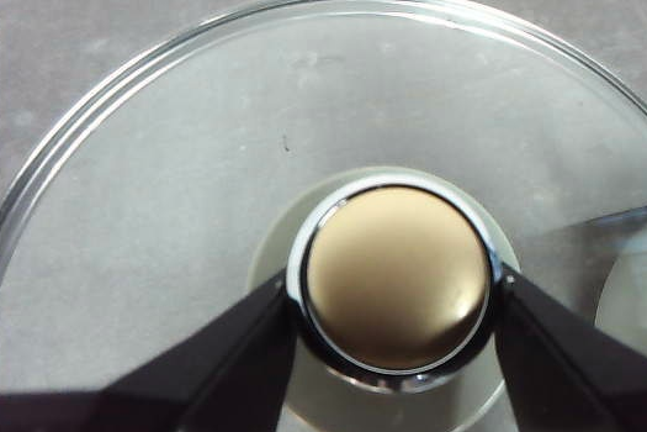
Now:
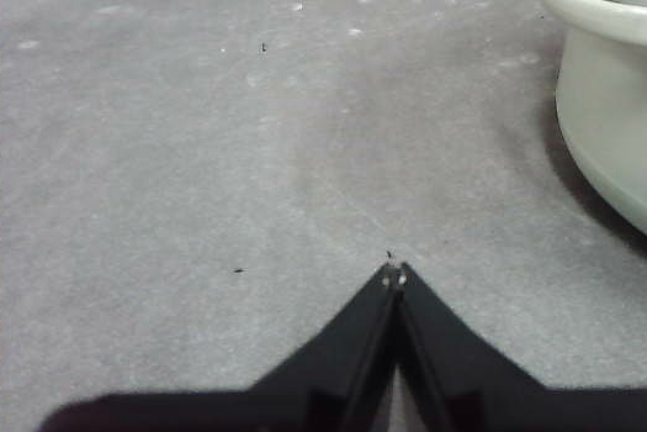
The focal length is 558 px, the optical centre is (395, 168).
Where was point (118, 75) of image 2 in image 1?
[143, 191]
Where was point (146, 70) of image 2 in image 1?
[169, 183]
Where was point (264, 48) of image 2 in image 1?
[287, 147]
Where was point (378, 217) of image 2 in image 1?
out of view
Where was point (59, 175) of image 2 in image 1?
[125, 366]
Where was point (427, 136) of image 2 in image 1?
hidden
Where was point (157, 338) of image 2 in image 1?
out of view
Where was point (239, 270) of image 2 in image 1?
out of view
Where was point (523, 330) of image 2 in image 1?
out of view
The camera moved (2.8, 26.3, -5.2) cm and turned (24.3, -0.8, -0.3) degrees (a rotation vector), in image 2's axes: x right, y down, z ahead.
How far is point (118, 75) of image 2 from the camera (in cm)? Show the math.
Same point in image 1: (143, 191)
Lens distortion: small
Without the rotation = (143, 191) rotated by (-24.3, 0.8, 0.3) degrees = (123, 446)
Disparity in y = 446 - 75 = 371 px
Pixels from centre = 446 - 168 = 278 px
Depth = (focal length * move down - pixels from centre * move ahead) / disparity = (558 * 26.3 - 278 * (-5.2)) / 371 = (14675.4 - (-1445.6)) / 371 = 16121 / 371 = 43.5 cm
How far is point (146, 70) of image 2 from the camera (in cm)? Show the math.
Same point in image 1: (169, 183)
Lens distortion: small
Without the rotation = (169, 183) rotated by (-24.3, 0.8, 0.3) degrees = (153, 436)
Disparity in y = 436 - 70 = 366 px
Pixels from centre = 436 - 168 = 268 px
Depth = (focal length * move down - pixels from centre * move ahead) / disparity = (558 * 26.3 - 268 * (-5.2)) / 366 = (14675.4 - (-1393.6)) / 366 = 16069 / 366 = 43.9 cm
